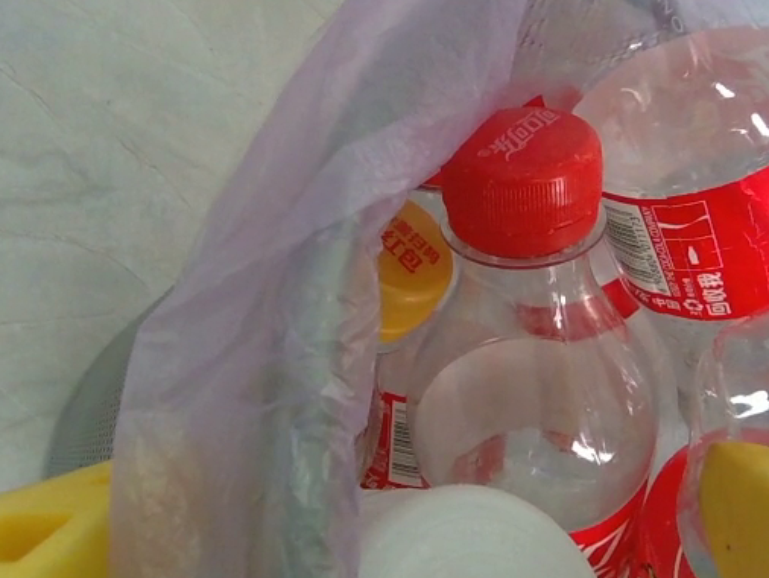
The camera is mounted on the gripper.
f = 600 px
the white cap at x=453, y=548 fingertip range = 0.5 in
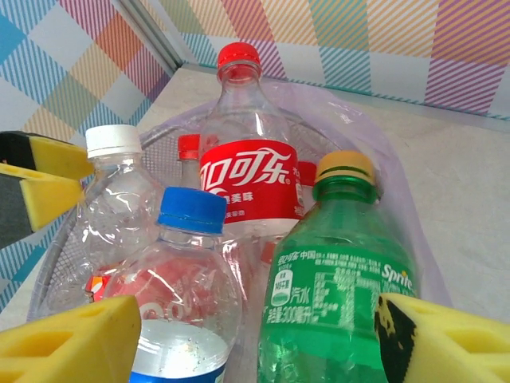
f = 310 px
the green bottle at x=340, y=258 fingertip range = 2.0 in
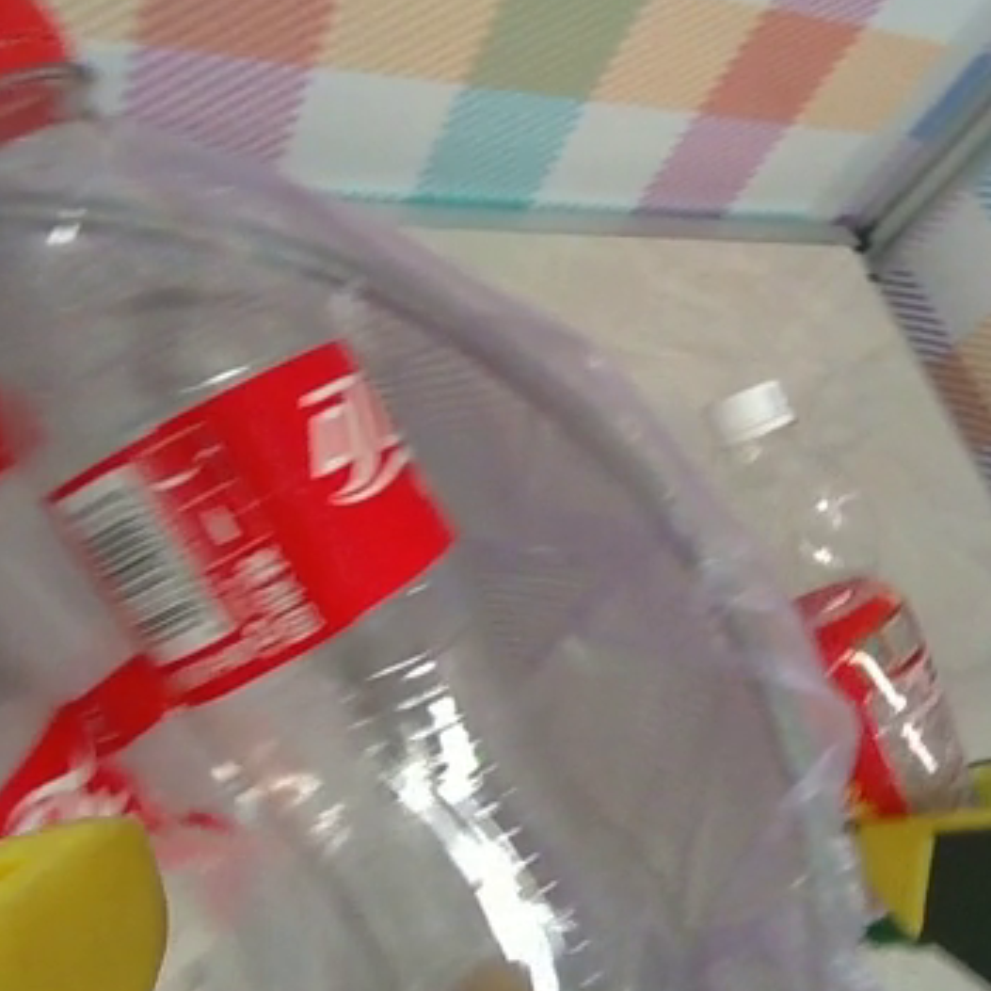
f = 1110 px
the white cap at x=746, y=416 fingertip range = 11.7 in
